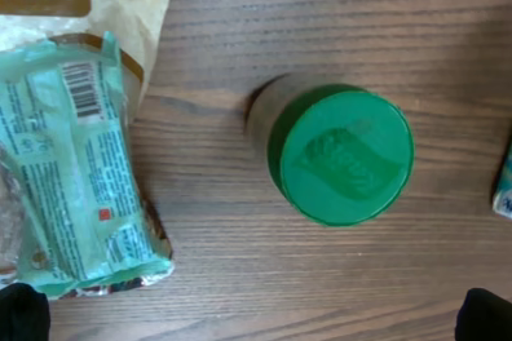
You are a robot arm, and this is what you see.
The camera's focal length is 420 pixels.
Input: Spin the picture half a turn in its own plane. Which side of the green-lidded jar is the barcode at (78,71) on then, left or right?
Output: right
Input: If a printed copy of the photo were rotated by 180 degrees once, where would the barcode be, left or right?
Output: right
